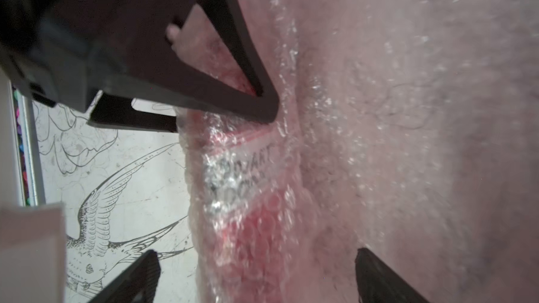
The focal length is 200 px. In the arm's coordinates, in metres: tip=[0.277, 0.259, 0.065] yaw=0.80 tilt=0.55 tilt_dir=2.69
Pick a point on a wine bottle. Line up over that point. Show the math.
Wine bottle: at (244, 170)
Going straight down, the gripper lands at: (260, 255)
Error right in the picture ≈ -0.009 m
Error up in the picture ≈ 0.040 m
Picture right, in the arm's axes = (cos(yaw), sin(yaw)) = (cos(0.80), sin(0.80)) = (0.697, 0.717)
Picture up, in the arm's axes = (-sin(yaw), cos(yaw)) = (-0.717, 0.697)
Move = error right × picture right + error up × picture up = -0.009 × (0.697, 0.717) + 0.040 × (-0.717, 0.697) = (-0.035, 0.021) m
Target = tip + move = (0.277, 0.259) + (-0.035, 0.021) = (0.242, 0.280) m
Length of the move = √((-0.035)² + 0.021²) = 0.041 m
Lined up before moving (within 0.02 m)? 0.041 ≥ 0.02, so no
